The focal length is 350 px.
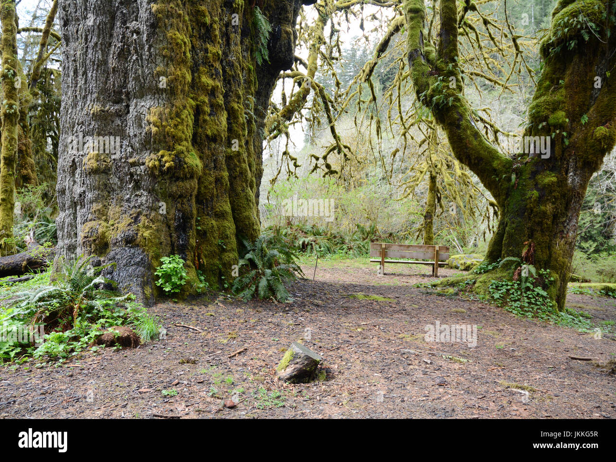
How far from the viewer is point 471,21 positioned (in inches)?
420

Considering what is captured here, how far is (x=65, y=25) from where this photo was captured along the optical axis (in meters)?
5.05

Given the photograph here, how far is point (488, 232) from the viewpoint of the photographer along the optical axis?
18.2 meters

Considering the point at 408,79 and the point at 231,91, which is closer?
the point at 231,91

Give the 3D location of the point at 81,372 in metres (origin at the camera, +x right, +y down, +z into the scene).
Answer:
(-1.95, 1.22, 3.05)

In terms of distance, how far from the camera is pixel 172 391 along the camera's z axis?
282 cm

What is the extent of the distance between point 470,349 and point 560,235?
3.58 metres

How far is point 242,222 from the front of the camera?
20.0 ft

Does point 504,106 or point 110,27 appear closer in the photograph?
point 110,27

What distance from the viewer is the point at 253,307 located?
5262mm

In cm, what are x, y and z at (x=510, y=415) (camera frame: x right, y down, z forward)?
(156, 142, 271)

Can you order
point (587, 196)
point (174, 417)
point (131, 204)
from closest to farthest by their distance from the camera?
point (174, 417), point (131, 204), point (587, 196)

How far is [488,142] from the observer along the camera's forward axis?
301 inches

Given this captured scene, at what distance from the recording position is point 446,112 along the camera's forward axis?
7.57 meters

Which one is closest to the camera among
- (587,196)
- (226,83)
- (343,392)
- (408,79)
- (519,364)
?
(343,392)

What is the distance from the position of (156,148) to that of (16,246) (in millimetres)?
7286

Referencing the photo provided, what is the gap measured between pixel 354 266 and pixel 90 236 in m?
9.69

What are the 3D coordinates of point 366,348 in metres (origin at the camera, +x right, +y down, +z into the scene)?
(0.68, 1.38, 4.14)

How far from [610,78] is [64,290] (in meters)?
9.01

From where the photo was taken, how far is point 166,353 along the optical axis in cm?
349

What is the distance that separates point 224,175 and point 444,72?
5378mm

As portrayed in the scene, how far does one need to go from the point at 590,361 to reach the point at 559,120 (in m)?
4.41

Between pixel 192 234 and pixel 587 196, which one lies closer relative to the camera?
pixel 192 234
